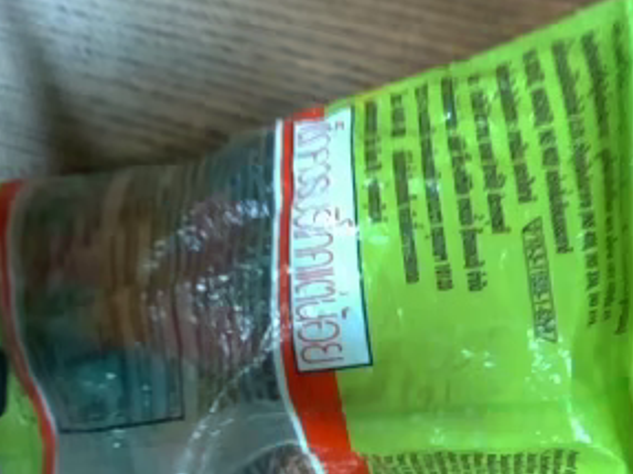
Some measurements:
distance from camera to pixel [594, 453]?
11.7 cm
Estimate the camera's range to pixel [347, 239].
12.3 cm
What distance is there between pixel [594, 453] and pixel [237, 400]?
6.4 cm
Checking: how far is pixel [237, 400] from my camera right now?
13.2 cm
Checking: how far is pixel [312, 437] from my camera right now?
12.9 cm
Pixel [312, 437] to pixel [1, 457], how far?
8.0 cm
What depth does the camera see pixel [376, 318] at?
12.2 cm
